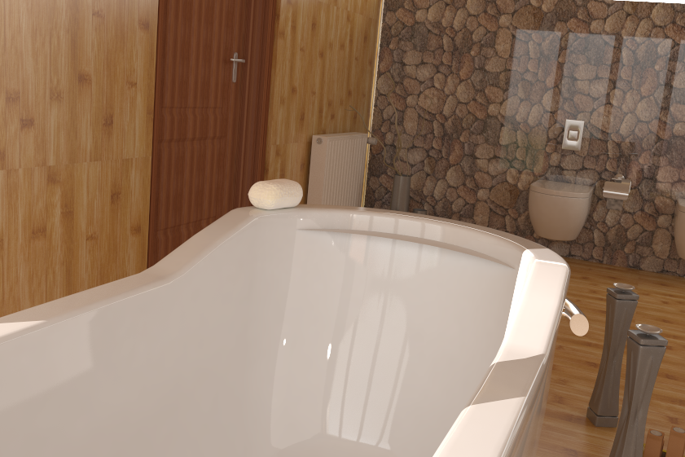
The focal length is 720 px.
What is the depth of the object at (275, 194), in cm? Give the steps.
Edges: (248, 196), (302, 190)
True size ≈ 14.7 cm
Size in the image = √((302 - 248)² + (196 - 190)²) = 54 px
Depth = focal length × true size / size in the image = 720 × 14.7 / 54 = 196.0 cm
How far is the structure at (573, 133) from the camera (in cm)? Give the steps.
Edges: (575, 120), (571, 150)
True size ≈ 20.2 cm
Size in the image = √((575 - 571)² + (150 - 120)²) = 30 px
Depth = focal length × true size / size in the image = 720 × 20.2 / 30 = 484.8 cm
